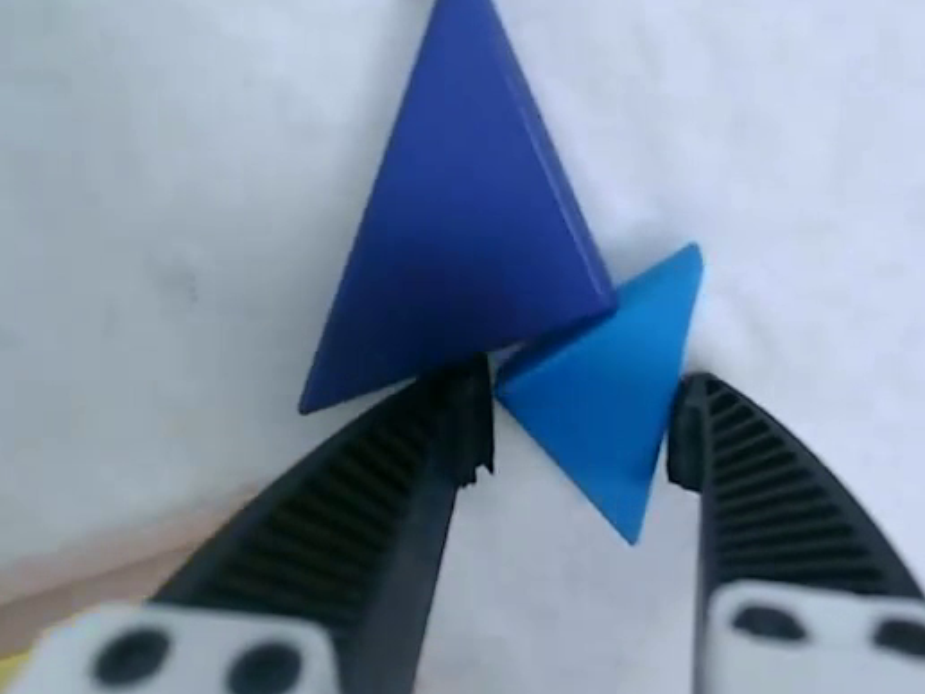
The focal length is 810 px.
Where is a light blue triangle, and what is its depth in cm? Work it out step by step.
Position in the image: (612, 375)
Endpoints: (514, 356), (672, 397)
Apparent size = sqrt((672 - 514)^2 + (397 - 356)^2) = 163 px
Physical size ≈ 2.4 cm
Distance = focal length * physical size / apparent size = 810 * 2.4 / 163 = 11.9 cm
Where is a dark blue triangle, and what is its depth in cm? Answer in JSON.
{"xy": [466, 203], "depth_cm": 11.2}
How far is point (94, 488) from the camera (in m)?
0.14
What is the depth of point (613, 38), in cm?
10.8
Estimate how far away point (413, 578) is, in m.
0.10
